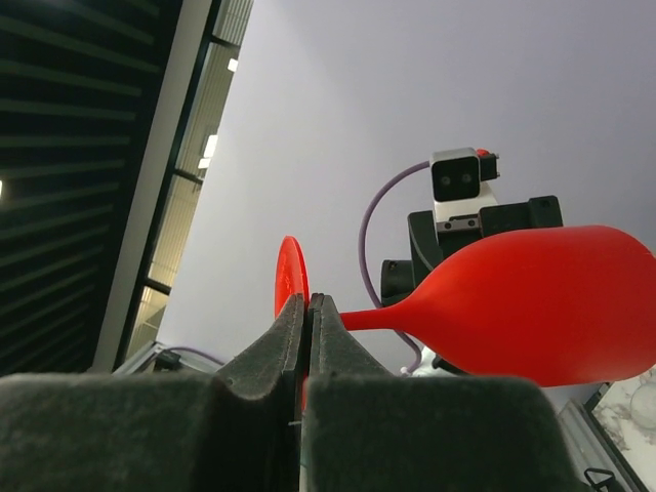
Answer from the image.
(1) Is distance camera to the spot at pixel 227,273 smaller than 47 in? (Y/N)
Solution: Y
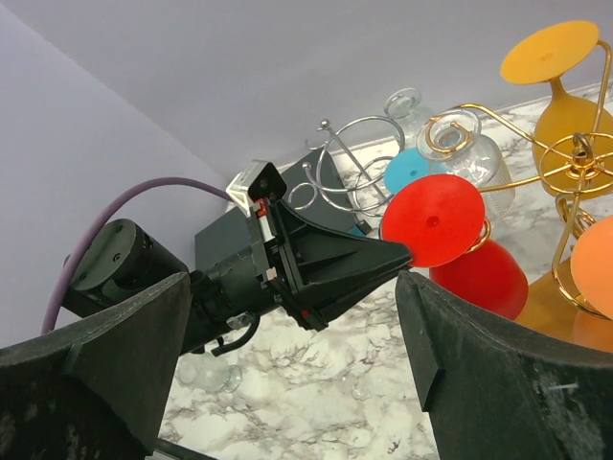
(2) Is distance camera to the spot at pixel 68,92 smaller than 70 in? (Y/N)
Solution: Y
